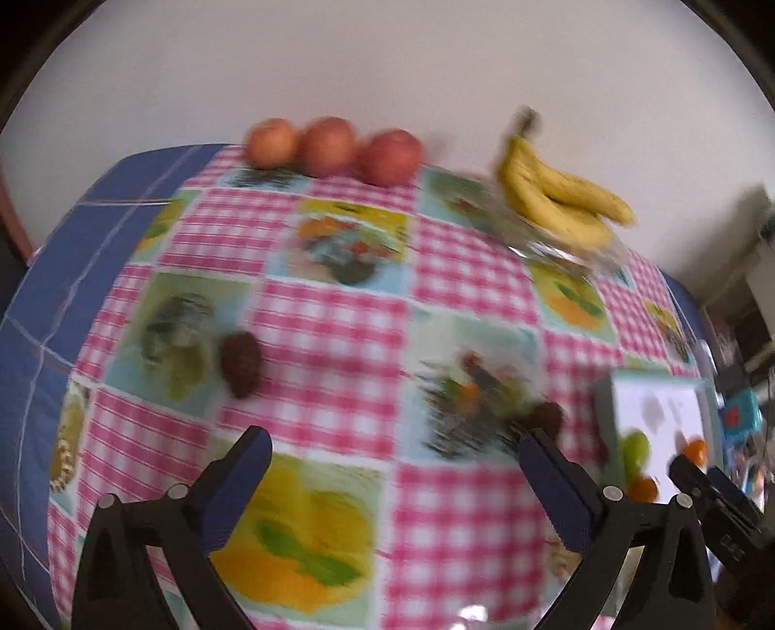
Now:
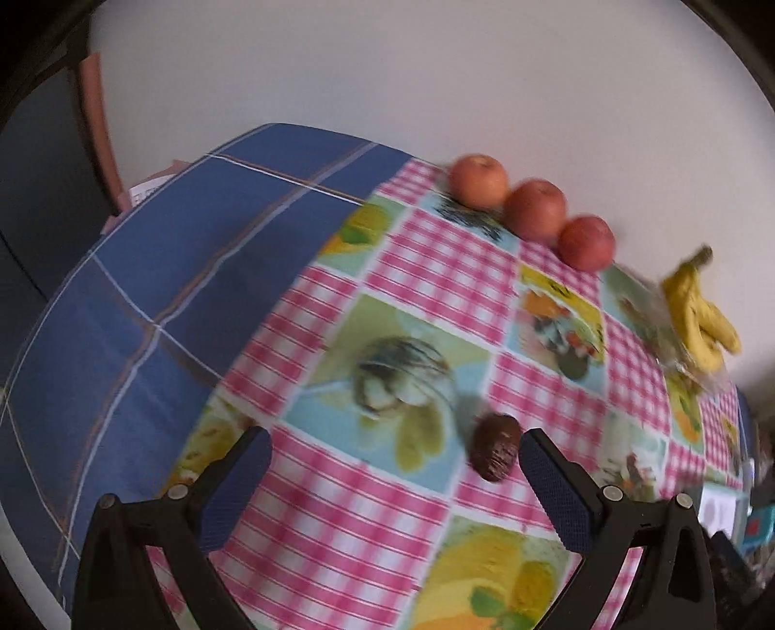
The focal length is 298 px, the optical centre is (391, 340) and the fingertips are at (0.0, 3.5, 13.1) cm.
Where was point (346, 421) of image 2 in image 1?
[137, 372]
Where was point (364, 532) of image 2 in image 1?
[149, 460]
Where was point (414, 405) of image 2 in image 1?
[185, 347]
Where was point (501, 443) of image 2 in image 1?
[236, 362]
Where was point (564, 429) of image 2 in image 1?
[344, 338]
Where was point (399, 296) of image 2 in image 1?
[180, 264]
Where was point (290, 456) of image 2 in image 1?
[106, 408]
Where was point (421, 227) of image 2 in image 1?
[210, 202]
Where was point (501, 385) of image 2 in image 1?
[261, 310]
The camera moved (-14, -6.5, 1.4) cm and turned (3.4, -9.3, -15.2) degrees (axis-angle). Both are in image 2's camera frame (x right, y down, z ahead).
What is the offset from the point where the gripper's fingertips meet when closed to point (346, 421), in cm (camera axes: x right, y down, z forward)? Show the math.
Same point in image 1: (137, 372)
Lens distortion: too large to triangulate
Estimated depth: about 18.2 cm
Right of the camera: about -2.9 cm
Down from the camera: about 5.1 cm
Offset = (right, down, depth) - fingertips = (-2.9, 5.1, 18.2) - (0.0, 3.5, 13.1) = (-2.9, 1.6, 5.1) cm
Between the fingers? no
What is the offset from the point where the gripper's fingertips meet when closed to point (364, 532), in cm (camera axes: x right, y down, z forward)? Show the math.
Same point in image 1: (149, 460)
Lens distortion: too large to triangulate
Estimated depth: about 15.0 cm
Right of the camera: about -1.7 cm
Down from the camera: about 11.4 cm
Offset = (right, down, depth) - fingertips = (-1.7, 11.4, 15.0) - (0.0, 3.5, 13.1) = (-1.7, 7.9, 1.9) cm
Between the fingers? no
